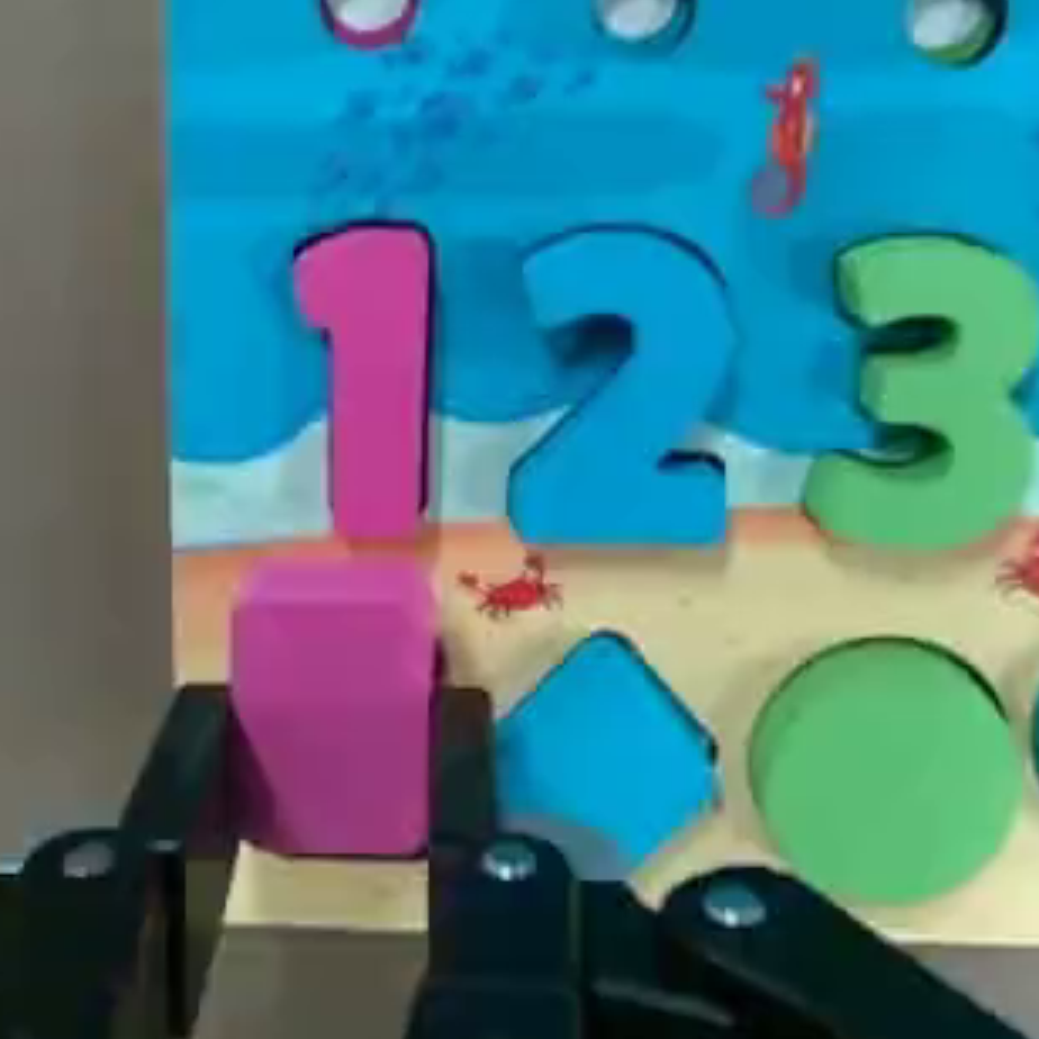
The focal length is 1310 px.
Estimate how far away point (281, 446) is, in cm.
16.6
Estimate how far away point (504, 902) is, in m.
0.102
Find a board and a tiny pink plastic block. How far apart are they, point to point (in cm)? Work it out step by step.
Board: at (824, 69), depth ≈ 15.7 cm
Tiny pink plastic block: at (328, 635), depth ≈ 14.6 cm
Offset across the image ≈ 8.8 cm
Depth offset = 15.7 - 14.6 = 1.1 cm
Distance = sqrt(offset across the image^2 + depth offset^2) = sqrt(8.8^2 + 1.1^2) = 8.9 cm
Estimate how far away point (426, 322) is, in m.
0.159
